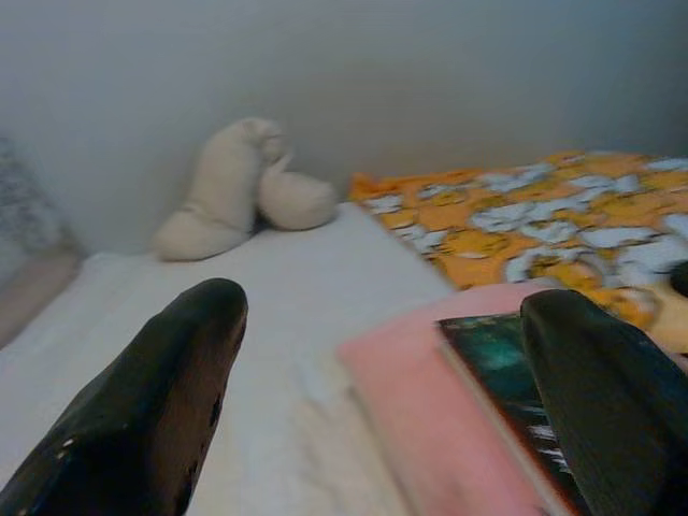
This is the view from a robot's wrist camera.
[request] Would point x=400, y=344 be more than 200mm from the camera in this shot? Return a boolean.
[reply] true
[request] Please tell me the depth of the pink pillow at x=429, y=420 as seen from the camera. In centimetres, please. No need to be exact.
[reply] roughly 31cm
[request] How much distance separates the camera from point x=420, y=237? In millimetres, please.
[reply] roughly 914mm
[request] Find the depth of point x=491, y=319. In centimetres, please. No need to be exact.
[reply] roughly 35cm
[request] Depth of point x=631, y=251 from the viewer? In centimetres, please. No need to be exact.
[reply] roughly 70cm
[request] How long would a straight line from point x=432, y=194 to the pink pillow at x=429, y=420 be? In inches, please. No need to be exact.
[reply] roughly 36in
